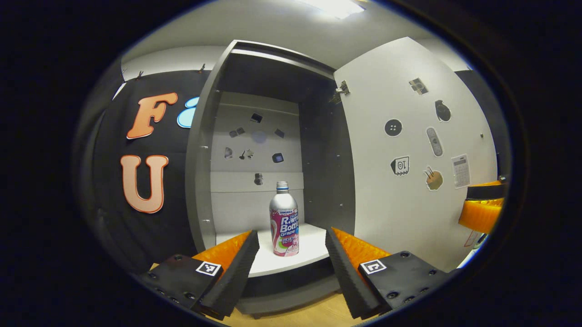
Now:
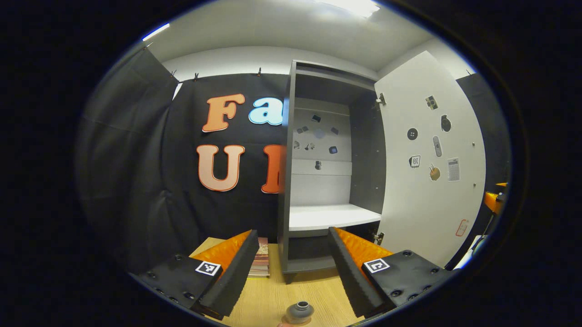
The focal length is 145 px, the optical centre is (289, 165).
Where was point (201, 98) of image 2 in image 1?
[135, 99]
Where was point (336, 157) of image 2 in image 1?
[282, 167]
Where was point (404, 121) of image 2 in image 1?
[379, 112]
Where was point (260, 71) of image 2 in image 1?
[203, 67]
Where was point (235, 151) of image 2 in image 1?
[157, 163]
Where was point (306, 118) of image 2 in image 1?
[242, 117]
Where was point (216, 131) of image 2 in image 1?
[140, 137]
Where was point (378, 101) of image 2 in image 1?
[339, 90]
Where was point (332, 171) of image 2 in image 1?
[278, 185]
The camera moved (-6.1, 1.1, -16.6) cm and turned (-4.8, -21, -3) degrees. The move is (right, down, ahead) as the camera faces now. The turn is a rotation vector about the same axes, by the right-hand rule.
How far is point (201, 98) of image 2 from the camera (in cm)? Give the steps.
In image 1: (135, 99)
Lens distortion: too large to triangulate
Depth ≈ 77.8 cm
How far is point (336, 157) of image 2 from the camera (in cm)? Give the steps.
In image 1: (282, 167)
Lens distortion: small
Without the rotation = (282, 167) rotated by (4.8, 21, 3) degrees = (337, 156)
Shift in x = 337 − 336 = 1 px, too small to triangulate
Depth ≈ 68.4 cm
